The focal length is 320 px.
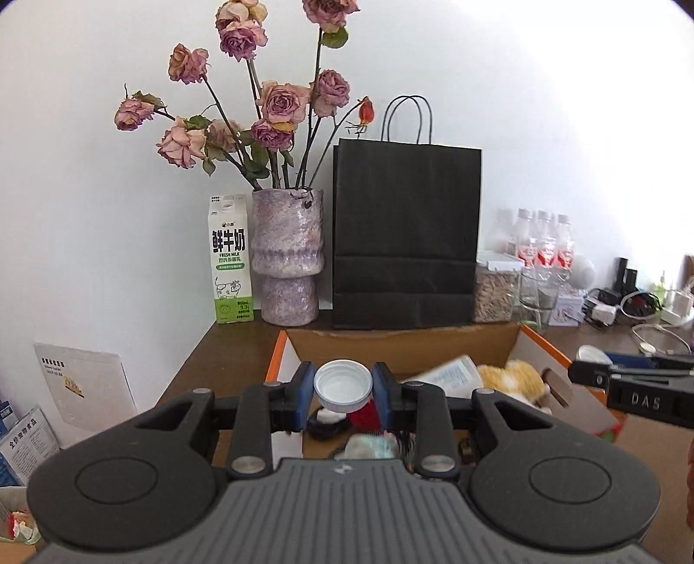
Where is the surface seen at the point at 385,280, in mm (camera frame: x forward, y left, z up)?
(558, -72, 17)

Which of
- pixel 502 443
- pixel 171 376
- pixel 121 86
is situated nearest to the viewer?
pixel 502 443

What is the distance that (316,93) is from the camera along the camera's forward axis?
401mm

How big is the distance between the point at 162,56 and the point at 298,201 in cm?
51.1

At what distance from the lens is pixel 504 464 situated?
0.177 feet

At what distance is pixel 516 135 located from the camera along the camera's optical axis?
23.06 inches

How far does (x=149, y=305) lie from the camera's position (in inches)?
26.32

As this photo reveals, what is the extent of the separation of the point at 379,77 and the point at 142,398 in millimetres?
988

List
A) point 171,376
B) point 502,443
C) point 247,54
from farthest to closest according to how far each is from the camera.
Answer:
1. point 171,376
2. point 247,54
3. point 502,443

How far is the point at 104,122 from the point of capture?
1.746 feet

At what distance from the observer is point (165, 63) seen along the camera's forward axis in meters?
0.51

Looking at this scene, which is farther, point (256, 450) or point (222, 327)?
point (222, 327)

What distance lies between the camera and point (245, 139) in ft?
1.54

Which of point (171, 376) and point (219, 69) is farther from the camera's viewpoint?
point (171, 376)

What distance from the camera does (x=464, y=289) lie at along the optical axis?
1.839 ft

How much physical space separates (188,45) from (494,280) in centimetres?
81.3

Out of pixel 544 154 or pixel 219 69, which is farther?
pixel 544 154

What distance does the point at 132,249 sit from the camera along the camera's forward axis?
2.064ft

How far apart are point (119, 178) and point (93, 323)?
393 mm

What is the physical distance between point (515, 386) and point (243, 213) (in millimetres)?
491

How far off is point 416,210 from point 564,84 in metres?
0.56

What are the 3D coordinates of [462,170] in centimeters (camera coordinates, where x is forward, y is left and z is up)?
(50.2, -20.2, 20.4)

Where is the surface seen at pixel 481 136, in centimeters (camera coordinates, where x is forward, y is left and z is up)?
(58.8, -29.2, 32.6)
